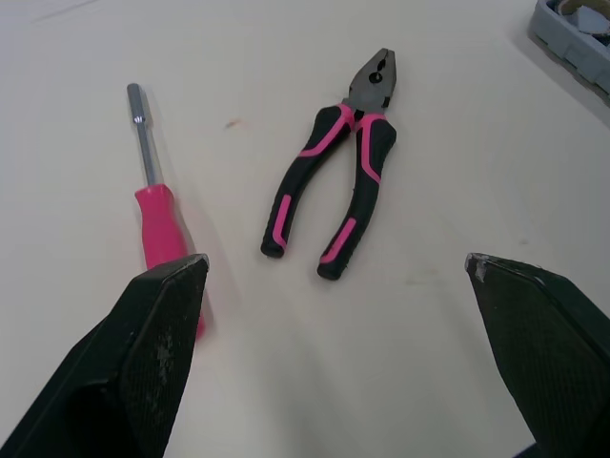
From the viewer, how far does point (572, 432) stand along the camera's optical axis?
63mm

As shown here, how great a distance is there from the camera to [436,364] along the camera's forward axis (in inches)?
6.75

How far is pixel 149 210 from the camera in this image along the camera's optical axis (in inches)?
7.85

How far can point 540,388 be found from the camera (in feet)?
0.233

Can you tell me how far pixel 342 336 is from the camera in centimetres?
17.9

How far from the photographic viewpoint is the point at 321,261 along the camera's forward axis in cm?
18.4

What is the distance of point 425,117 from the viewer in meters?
0.230

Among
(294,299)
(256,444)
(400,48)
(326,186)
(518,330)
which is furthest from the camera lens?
(400,48)

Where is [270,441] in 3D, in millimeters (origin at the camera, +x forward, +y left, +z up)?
(162, 17, -92)

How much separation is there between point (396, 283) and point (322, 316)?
0.134 feet

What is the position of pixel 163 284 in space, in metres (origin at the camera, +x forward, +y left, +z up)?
(0.073, 0.029, -0.011)

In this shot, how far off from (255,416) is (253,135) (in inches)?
6.08

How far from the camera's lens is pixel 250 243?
0.200 m

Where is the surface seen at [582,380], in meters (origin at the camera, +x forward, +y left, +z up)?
(0.061, -0.045, -0.025)

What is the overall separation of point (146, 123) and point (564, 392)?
24.4 centimetres

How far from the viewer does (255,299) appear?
0.616 ft

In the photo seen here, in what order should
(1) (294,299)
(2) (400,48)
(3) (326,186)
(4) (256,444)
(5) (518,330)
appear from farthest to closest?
(2) (400,48)
(3) (326,186)
(1) (294,299)
(4) (256,444)
(5) (518,330)

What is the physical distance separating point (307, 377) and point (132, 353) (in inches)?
4.99

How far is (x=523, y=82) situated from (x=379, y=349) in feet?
0.633

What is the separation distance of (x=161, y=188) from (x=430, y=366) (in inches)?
6.55

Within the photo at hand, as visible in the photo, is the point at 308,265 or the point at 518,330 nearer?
the point at 518,330

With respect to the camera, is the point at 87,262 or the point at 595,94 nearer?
the point at 87,262

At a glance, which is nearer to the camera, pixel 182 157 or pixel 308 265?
pixel 308 265
